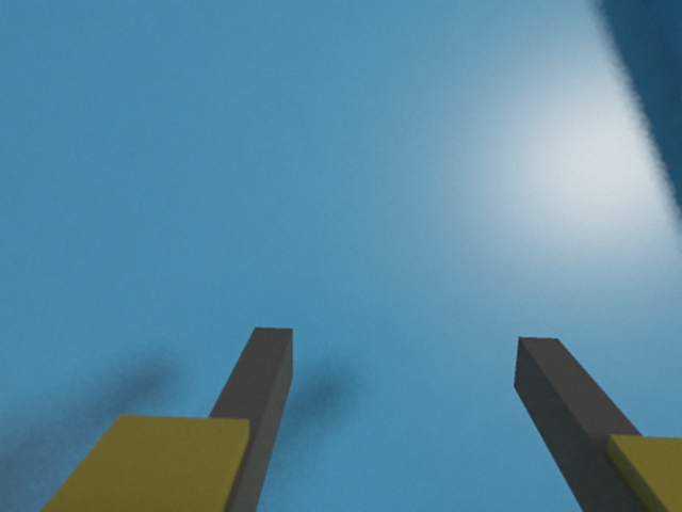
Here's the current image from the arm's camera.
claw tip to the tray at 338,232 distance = 63 millimetres
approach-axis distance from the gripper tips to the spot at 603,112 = 80 millimetres
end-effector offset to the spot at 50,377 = 100 millimetres to the left; 24 millimetres down; 38 millimetres forward
